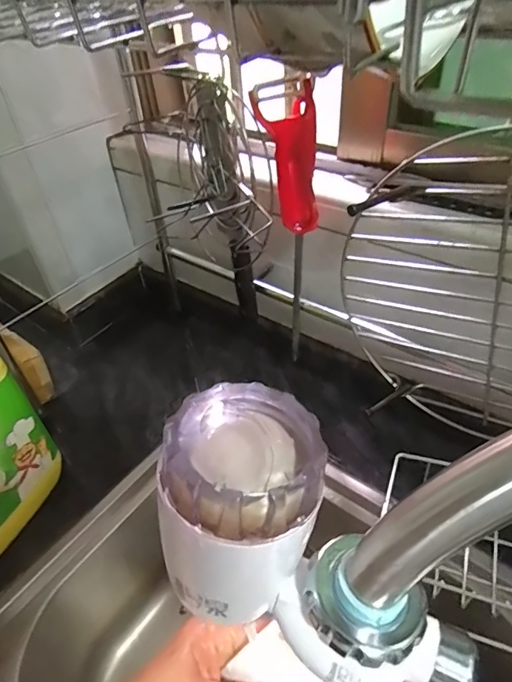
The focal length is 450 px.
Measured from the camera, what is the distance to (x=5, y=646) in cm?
43.8

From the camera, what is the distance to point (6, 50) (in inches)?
19.54

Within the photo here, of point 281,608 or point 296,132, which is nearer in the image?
point 281,608

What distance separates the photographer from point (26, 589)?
1.507 ft

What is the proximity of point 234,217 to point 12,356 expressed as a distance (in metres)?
0.34

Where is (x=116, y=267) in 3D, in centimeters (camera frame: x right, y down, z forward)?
(-22.4, -11.8, 72.7)

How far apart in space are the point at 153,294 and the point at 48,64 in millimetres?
372

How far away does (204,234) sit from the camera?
1.869 feet

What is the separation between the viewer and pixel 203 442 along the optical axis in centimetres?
15.4

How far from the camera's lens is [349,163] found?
1.671 ft

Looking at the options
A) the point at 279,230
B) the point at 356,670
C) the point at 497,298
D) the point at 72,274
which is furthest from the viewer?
the point at 72,274

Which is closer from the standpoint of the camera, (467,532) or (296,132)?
(467,532)

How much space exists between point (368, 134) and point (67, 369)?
0.54 m

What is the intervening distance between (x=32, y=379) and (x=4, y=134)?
0.33 meters

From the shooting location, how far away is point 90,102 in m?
0.65

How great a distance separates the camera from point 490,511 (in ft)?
0.46

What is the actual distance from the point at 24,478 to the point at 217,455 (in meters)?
0.41

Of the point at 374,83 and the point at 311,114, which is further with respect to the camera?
the point at 374,83

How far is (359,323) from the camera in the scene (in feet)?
1.65

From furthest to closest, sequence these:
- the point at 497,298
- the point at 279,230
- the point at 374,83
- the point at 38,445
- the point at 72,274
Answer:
1. the point at 72,274
2. the point at 279,230
3. the point at 38,445
4. the point at 374,83
5. the point at 497,298

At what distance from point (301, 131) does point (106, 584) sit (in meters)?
0.56

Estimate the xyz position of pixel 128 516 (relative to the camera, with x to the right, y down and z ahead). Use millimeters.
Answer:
(-147, 202, 520)

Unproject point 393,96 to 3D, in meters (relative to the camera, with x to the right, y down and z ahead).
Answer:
(0.134, -0.237, 0.439)
